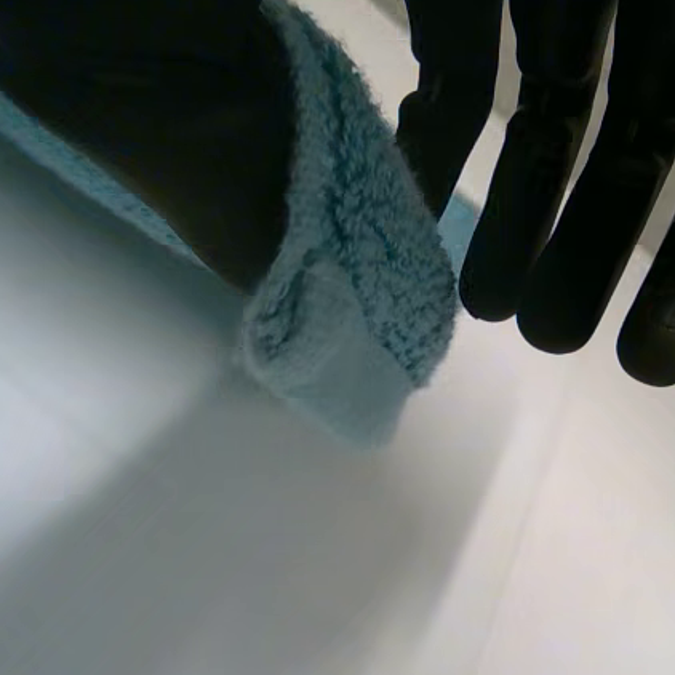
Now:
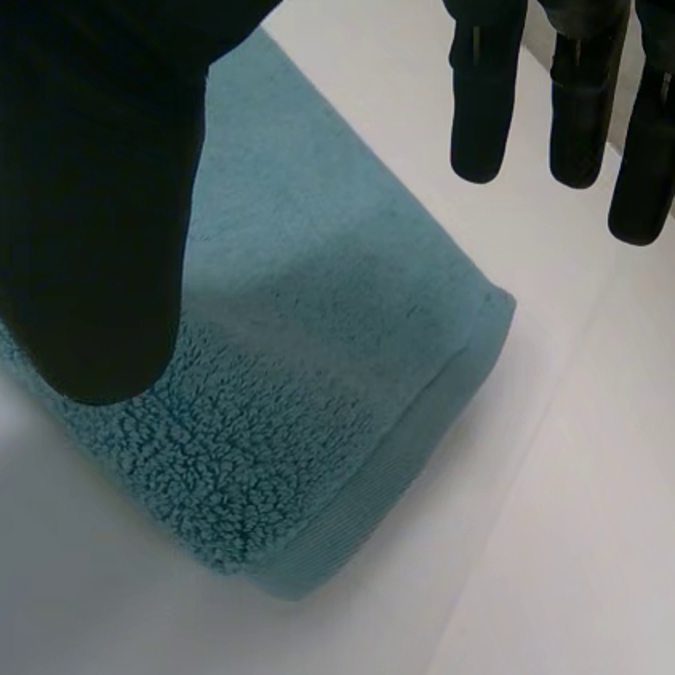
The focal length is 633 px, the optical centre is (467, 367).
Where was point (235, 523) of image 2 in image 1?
moved
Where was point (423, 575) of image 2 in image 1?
[446, 644]
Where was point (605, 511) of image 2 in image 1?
[611, 558]
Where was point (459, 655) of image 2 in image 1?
out of view
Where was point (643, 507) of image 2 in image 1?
[647, 550]
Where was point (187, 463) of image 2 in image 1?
moved
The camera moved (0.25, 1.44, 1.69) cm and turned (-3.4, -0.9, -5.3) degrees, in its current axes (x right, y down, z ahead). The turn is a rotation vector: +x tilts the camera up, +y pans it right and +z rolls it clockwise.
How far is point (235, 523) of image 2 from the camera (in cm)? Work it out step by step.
In image 1: it moved, so can't triangulate
Depth by eye ≈ 15.9 cm
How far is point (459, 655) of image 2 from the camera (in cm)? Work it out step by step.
In image 1: out of view, so can't triangulate
Depth by eye ≈ 20.4 cm
